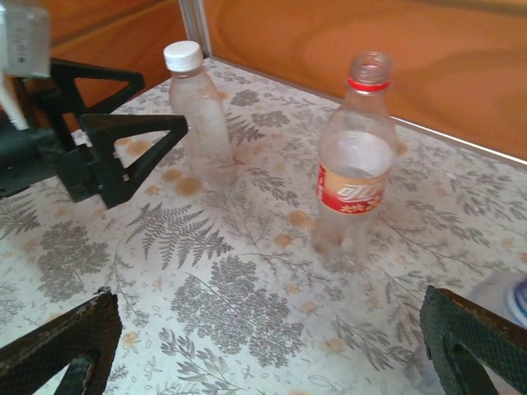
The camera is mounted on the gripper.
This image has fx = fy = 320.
Prompt: Horizontally speaking, is the blurred bluish bottle seen at (506, 300) between the red-labelled bottle seen at (356, 169) and the right edge of the image? Return JSON.
Response: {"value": "yes"}

Prompt: After a horizontal flip of the picture, would the blurred bluish bottle seen at (506, 300) sit further to the right or left than the red-labelled bottle seen at (356, 169)? Return JSON.
Response: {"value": "left"}

